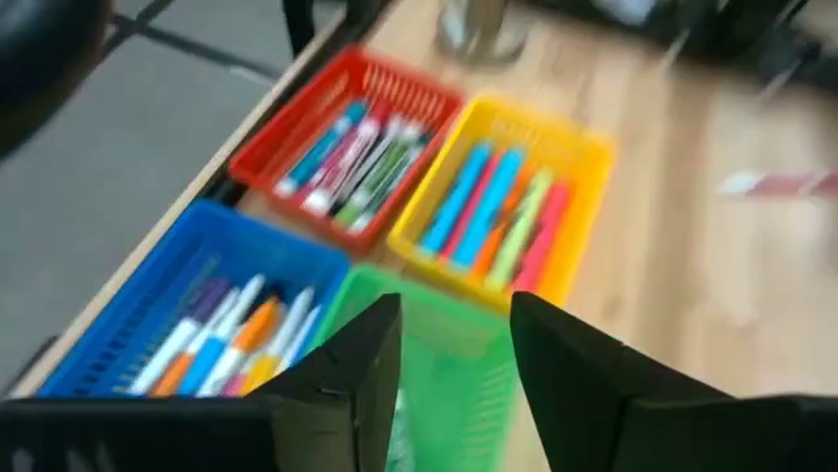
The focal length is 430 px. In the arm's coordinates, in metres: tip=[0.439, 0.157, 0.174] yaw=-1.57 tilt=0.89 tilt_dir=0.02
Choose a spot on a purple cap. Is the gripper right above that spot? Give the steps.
Purple cap: pixel (214, 293)
Where the gripper would land: (444, 422)
Offset right in the image ≈ -0.154 m
Offset up in the image ≈ 0.076 m
Image right, in the arm's axes = (cos(yaw), sin(yaw)) = (cos(-1.57), sin(-1.57)) = (0.001, -1.000)
Image up, in the arm's axes = (-sin(yaw), cos(yaw)) = (1.000, 0.001)
Move = offset right × image right + offset up × image up = -0.154 × (0.001, -1.000) + 0.076 × (1.000, 0.001) = (0.076, 0.154) m
Goal = tip + move = (0.439, 0.157) + (0.076, 0.154) = (0.515, 0.311) m
Length of the move = √(0.076² + 0.154²) = 0.172 m
Lined up (within 0.02 m)? 0.172 ≥ 0.02, so no
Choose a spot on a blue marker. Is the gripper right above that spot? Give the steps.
Blue marker: pixel (449, 210)
Where the gripper would land: (444, 422)
Offset right in the image ≈ 0.007 m
Offset up in the image ≈ 0.143 m
Image right, in the arm's axes = (cos(yaw), sin(yaw)) = (cos(-1.57), sin(-1.57)) = (0.001, -1.000)
Image up, in the arm's axes = (-sin(yaw), cos(yaw)) = (1.000, 0.001)
Move = offset right × image right + offset up × image up = 0.007 × (0.001, -1.000) + 0.143 × (1.000, 0.001) = (0.143, -0.007) m
Goal = tip + move = (0.439, 0.157) + (0.143, -0.007) = (0.582, 0.150) m
Length of the move = √(0.143² + (-0.007)²) = 0.143 m
Lined up (within 0.02 m)? 0.143 ≥ 0.02, so no
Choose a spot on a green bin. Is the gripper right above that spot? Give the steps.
Green bin: pixel (458, 380)
Where the gripper would land: (444, 422)
Offset right in the image ≈ 0.010 m
Offset up in the image ≈ 0.026 m
Image right, in the arm's axes = (cos(yaw), sin(yaw)) = (cos(-1.57), sin(-1.57)) = (0.001, -1.000)
Image up, in the arm's axes = (-sin(yaw), cos(yaw)) = (1.000, 0.001)
Move = offset right × image right + offset up × image up = 0.010 × (0.001, -1.000) + 0.026 × (1.000, 0.001) = (0.026, -0.010) m
Goal = tip + move = (0.439, 0.157) + (0.026, -0.010) = (0.465, 0.147) m
Length of the move = √(0.026² + (-0.010)²) = 0.028 m
Lined up (within 0.02 m)? 0.028 ≥ 0.02, so no
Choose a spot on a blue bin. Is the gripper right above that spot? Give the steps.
Blue bin: pixel (216, 244)
Where the gripper would land: (444, 422)
Offset right in the image ≈ -0.156 m
Offset up in the image ≈ 0.108 m
Image right, in the arm's axes = (cos(yaw), sin(yaw)) = (cos(-1.57), sin(-1.57)) = (0.001, -1.000)
Image up, in the arm's axes = (-sin(yaw), cos(yaw)) = (1.000, 0.001)
Move = offset right × image right + offset up × image up = -0.156 × (0.001, -1.000) + 0.108 × (1.000, 0.001) = (0.108, 0.156) m
Goal = tip + move = (0.439, 0.157) + (0.108, 0.156) = (0.547, 0.313) m
Length of the move = √(0.108² + 0.156²) = 0.190 m
Lined up (within 0.02 m)? 0.190 ≥ 0.02, so no
